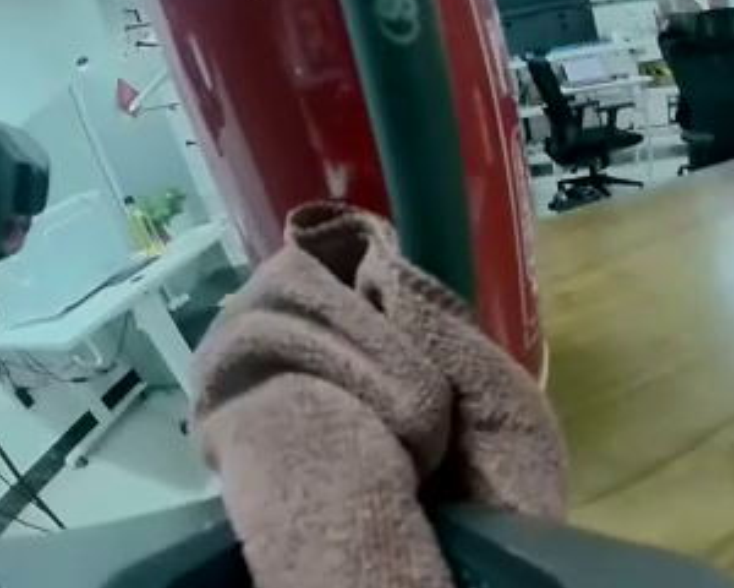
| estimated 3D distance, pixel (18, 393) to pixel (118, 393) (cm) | 53 |
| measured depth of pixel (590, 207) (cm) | 49 |
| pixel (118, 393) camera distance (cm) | 174 |
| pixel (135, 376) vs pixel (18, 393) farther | pixel (135, 376) |
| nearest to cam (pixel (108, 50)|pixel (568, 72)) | pixel (108, 50) |
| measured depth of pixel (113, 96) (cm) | 125 |
